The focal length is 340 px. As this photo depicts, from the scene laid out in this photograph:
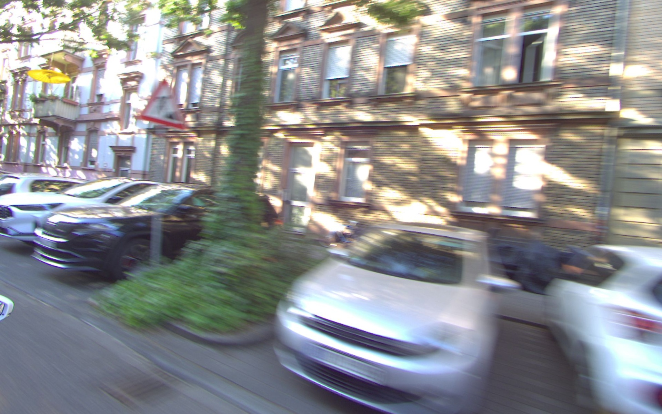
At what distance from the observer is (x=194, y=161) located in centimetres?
1537

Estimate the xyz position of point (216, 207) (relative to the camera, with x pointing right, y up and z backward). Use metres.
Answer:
(-1.65, 0.11, -4.84)

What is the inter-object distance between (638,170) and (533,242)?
271 centimetres

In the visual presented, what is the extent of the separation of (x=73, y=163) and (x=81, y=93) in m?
4.12

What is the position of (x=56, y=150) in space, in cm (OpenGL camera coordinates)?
(-1782, 409, -2198)

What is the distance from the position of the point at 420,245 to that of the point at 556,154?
7.11 meters

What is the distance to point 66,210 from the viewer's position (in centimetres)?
547

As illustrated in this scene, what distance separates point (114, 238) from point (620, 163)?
10.7 metres

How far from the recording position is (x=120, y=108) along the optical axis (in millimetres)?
18446

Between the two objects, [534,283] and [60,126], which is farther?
[60,126]

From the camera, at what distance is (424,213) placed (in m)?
10.3

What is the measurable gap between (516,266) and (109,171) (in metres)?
19.9

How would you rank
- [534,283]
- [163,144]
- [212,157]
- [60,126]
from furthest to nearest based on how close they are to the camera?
[60,126] → [163,144] → [212,157] → [534,283]

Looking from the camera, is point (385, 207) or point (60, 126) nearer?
point (385, 207)

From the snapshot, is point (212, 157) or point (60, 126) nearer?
point (212, 157)

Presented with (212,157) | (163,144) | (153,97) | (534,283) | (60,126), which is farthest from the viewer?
(60,126)

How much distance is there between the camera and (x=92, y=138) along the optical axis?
20.4 m

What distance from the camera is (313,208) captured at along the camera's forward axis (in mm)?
12402

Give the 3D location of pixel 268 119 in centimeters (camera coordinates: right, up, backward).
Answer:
(-92, 133, -488)

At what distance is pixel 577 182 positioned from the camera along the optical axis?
8518mm

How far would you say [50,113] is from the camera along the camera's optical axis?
20039mm

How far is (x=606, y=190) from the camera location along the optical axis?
8.25m

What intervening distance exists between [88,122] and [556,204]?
78.2 ft
